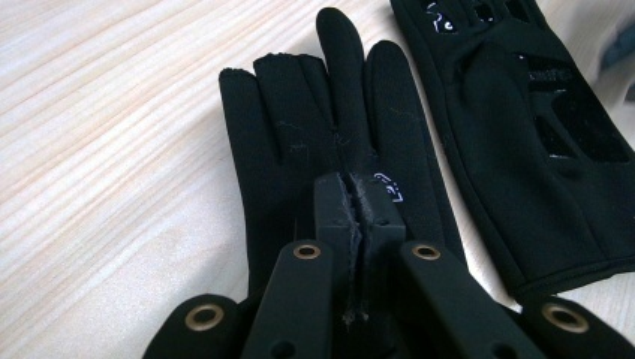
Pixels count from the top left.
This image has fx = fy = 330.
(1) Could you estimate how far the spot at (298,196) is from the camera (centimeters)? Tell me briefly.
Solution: In camera coordinates, the spot at (298,196) has a depth of 11.7 cm.
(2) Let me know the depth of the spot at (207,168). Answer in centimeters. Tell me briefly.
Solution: The camera sees the spot at (207,168) at a depth of 14.8 cm.
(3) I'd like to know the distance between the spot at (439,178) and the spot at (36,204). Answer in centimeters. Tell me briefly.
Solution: The straight-line distance between the spot at (439,178) and the spot at (36,204) is 16.7 cm.
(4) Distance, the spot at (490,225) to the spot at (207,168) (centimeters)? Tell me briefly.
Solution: The distance of the spot at (490,225) from the spot at (207,168) is about 13.0 cm.
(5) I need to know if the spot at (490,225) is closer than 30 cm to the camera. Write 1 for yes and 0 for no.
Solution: 1
